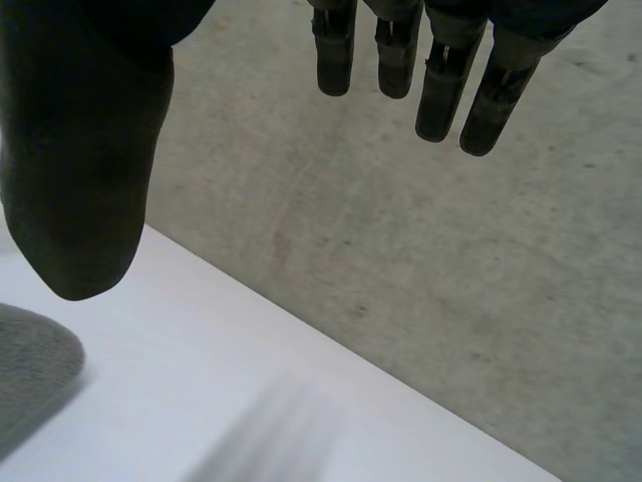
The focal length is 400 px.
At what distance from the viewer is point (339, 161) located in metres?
0.68

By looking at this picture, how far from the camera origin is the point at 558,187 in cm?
58.7

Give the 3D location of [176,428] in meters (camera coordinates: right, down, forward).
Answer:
(-0.142, 0.192, 0.395)

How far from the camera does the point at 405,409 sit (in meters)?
0.61

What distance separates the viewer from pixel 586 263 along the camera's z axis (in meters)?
0.59

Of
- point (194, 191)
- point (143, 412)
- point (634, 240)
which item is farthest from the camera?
point (194, 191)

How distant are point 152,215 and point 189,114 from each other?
211mm

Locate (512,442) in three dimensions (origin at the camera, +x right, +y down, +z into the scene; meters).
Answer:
(0.320, 0.337, 0.644)

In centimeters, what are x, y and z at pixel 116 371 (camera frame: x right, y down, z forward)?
(-21.7, 14.4, 42.4)

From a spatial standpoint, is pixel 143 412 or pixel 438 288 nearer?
pixel 143 412

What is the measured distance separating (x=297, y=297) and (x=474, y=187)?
0.36 m

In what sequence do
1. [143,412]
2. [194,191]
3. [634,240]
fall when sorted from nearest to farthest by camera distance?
1. [143,412]
2. [634,240]
3. [194,191]

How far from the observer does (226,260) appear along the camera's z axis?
0.76 metres

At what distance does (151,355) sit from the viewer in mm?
467

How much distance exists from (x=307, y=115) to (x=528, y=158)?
0.36 metres

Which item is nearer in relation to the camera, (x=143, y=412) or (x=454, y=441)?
(x=143, y=412)

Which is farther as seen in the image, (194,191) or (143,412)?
(194,191)

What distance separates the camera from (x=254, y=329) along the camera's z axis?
62.1 cm

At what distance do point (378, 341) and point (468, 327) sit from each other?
0.15m

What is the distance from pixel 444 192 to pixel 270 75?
36.1cm

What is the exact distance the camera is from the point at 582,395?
608 mm

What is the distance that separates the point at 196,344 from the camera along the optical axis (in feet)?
1.71

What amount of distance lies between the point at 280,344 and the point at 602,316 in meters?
0.49
